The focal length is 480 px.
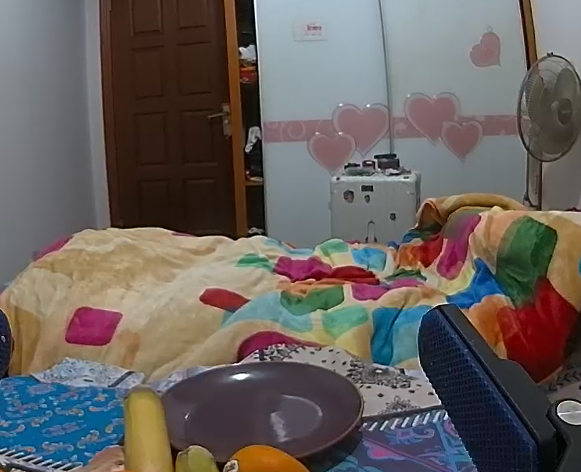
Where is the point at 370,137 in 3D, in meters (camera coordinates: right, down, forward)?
(0.384, -0.454, 2.242)

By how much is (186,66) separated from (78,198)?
40.75 inches

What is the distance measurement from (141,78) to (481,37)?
2.000 metres

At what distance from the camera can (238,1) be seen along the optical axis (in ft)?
7.096

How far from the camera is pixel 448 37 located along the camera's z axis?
6.978 feet

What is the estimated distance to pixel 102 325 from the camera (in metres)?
0.746

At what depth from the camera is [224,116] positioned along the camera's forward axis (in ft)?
9.203

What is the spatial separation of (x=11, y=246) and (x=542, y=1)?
2.786 m

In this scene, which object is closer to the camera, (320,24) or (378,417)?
(378,417)

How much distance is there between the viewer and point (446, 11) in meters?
2.100

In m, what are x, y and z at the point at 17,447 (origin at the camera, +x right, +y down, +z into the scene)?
(-0.240, 0.205, 0.365)

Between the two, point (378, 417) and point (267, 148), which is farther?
point (267, 148)

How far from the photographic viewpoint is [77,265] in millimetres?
900

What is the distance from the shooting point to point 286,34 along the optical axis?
7.120ft

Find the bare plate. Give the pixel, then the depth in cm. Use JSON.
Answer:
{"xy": [267, 410], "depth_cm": 45.8}

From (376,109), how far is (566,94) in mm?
908

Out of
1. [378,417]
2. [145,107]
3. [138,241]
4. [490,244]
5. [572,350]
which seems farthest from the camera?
[145,107]

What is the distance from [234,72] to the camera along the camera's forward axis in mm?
2160
